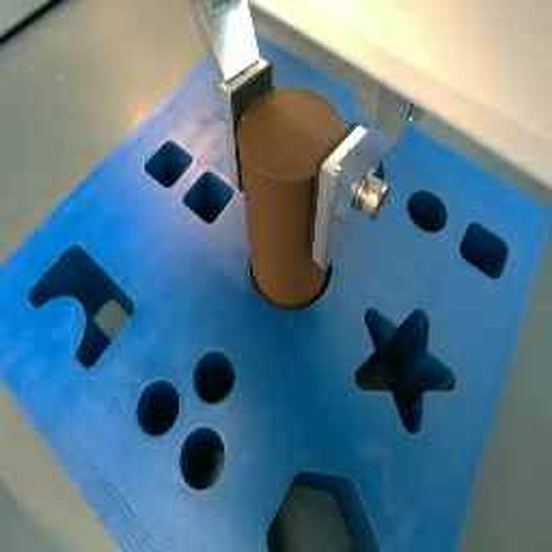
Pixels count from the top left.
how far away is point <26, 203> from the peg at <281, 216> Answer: 0.229 meters
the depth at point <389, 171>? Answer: 0.201 meters
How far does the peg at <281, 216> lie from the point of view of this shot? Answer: 0.125 meters
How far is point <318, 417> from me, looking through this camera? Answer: 0.146 meters
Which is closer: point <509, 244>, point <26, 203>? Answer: point <509, 244>
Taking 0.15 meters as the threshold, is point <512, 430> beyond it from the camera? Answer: yes
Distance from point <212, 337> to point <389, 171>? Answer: 0.127 meters
